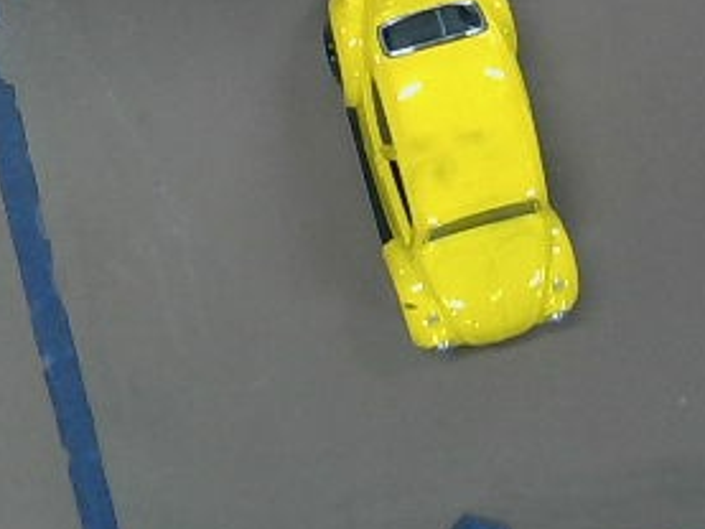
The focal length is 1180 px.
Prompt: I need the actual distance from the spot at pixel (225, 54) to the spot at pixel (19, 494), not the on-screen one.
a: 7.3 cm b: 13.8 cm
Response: b

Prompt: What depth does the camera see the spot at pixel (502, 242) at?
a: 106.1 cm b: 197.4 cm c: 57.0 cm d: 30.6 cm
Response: d

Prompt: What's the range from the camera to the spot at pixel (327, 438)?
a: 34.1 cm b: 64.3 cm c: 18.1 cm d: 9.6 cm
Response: a

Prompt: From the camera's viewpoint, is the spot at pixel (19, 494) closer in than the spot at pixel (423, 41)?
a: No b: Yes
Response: a

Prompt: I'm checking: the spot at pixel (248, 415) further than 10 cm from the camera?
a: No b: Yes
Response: b

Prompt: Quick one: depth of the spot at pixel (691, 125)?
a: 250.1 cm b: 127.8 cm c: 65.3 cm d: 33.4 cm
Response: d

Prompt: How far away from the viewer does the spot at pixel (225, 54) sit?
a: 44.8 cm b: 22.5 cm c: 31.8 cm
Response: c

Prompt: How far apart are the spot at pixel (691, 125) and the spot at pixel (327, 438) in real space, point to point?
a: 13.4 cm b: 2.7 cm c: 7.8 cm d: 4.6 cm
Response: a

